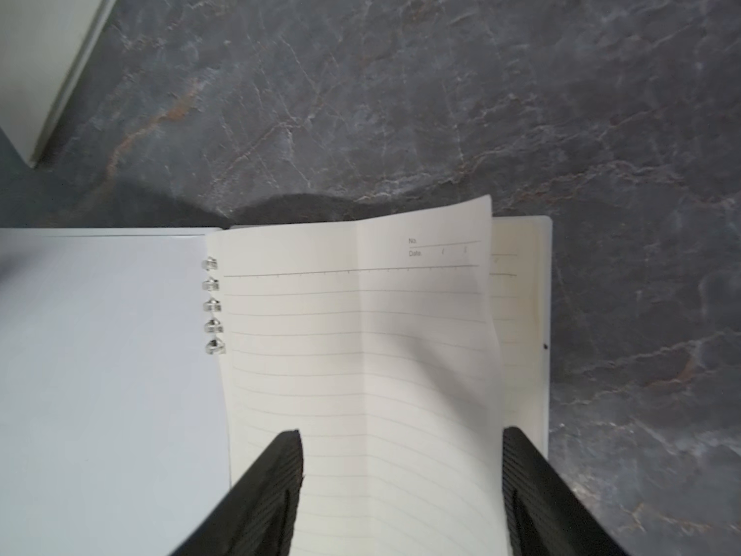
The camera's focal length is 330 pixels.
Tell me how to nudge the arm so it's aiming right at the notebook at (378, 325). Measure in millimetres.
Left: 10 mm, then up: 4 mm.
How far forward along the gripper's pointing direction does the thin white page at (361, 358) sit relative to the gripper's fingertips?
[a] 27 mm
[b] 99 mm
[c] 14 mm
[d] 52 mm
[d]
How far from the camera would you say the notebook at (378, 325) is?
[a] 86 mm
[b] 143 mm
[b]
